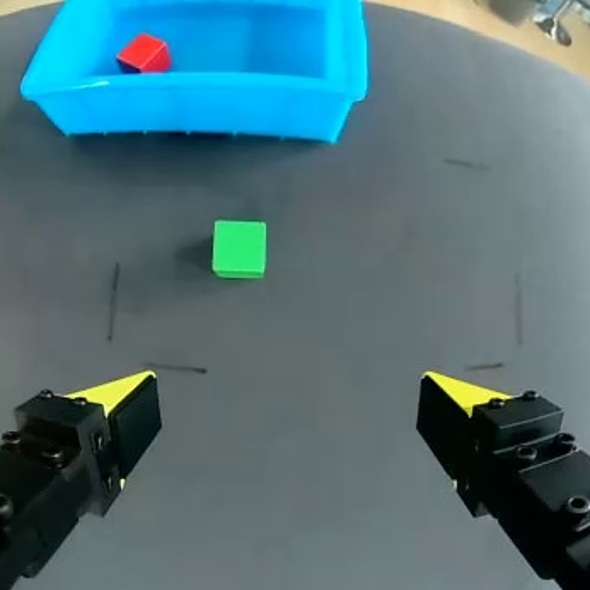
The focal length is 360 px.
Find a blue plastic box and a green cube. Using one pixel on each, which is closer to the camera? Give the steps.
Blue plastic box: pixel (258, 17), depth: about 27.6 cm
Green cube: pixel (239, 256), depth: about 20.5 cm
Comparison: 20.5 < 27.6
Closer: green cube
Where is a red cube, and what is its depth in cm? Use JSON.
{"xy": [147, 53], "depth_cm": 22.4}
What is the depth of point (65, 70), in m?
0.204
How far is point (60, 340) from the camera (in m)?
0.204
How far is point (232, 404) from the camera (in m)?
0.212
